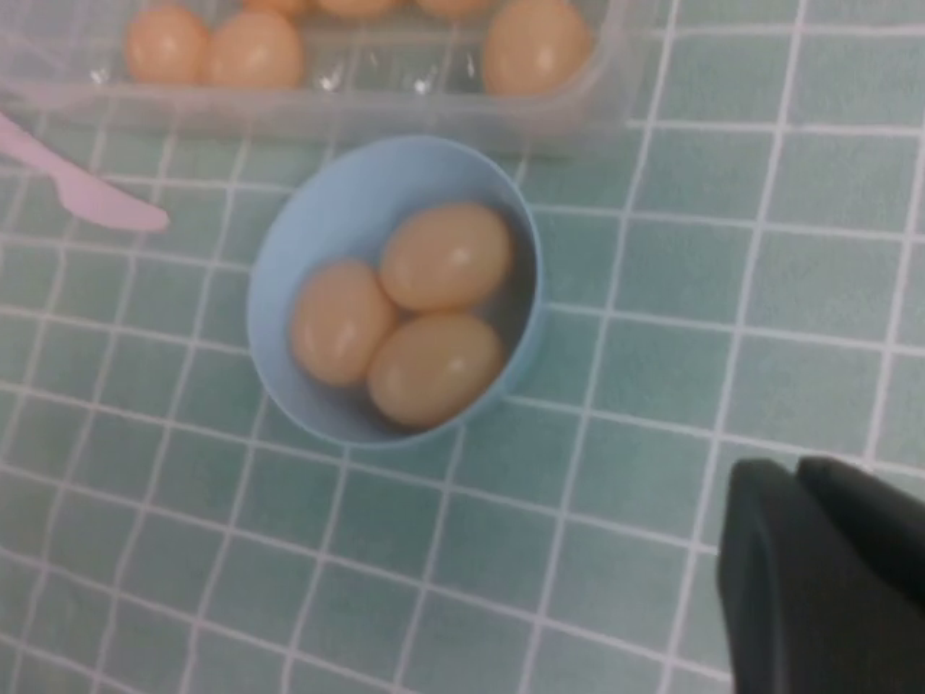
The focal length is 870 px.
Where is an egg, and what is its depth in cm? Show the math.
Location: (344, 314)
Endpoints: (309, 372), (372, 270)
Size in pixels = sqrt((372 - 309)^2 + (372 - 270)^2) = 120 px
True size: about 4.8 cm
Distance = focal length * true size / size in pixels = 870 * 4.8 / 120 = 34.8 cm
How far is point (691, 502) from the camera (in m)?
0.306
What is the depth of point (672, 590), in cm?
30.4
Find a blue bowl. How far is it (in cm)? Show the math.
Location: (344, 213)
Endpoints: (395, 138), (395, 446)
Size in pixels = 446 - 138 = 308 px
True size: about 11.6 cm
Distance = focal length * true size / size in pixels = 870 * 11.6 / 308 = 32.8 cm
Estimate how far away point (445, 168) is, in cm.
33.2
